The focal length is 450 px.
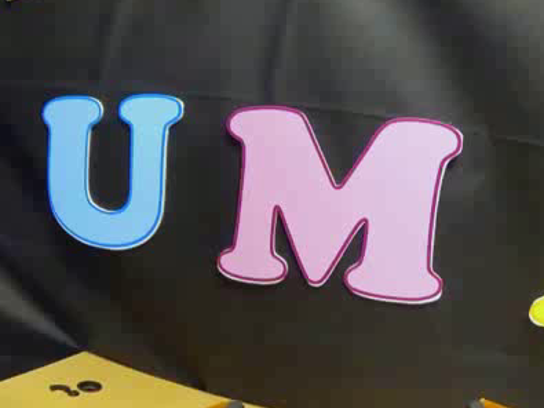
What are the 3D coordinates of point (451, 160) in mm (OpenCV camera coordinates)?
(257, -73, 602)

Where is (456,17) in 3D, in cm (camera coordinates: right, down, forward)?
(26.9, -33.0, 58.1)

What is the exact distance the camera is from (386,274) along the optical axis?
64.1cm

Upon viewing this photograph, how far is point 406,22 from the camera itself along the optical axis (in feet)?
2.011

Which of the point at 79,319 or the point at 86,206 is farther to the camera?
the point at 79,319

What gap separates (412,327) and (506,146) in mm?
345

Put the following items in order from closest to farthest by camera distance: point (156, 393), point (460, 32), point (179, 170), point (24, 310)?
point (460, 32)
point (179, 170)
point (156, 393)
point (24, 310)

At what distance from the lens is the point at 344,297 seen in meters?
0.670

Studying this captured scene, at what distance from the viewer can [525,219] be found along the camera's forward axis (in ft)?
1.851

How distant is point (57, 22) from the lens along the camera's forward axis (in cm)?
76.6

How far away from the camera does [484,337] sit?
599mm

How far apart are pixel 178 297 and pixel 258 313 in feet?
0.521

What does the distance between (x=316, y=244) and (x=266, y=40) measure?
382 millimetres

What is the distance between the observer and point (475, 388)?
24.28 inches

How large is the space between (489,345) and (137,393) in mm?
693

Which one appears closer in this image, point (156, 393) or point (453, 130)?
point (453, 130)

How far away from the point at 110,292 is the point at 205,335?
224 mm

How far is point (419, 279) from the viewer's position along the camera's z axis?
62.5 cm

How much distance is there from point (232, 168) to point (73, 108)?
35.7cm

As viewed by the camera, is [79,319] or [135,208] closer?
[135,208]

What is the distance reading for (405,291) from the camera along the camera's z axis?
2.079 ft

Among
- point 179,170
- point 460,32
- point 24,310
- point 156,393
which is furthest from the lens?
point 24,310

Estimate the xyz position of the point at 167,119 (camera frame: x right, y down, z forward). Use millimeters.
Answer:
(-181, -161, 728)
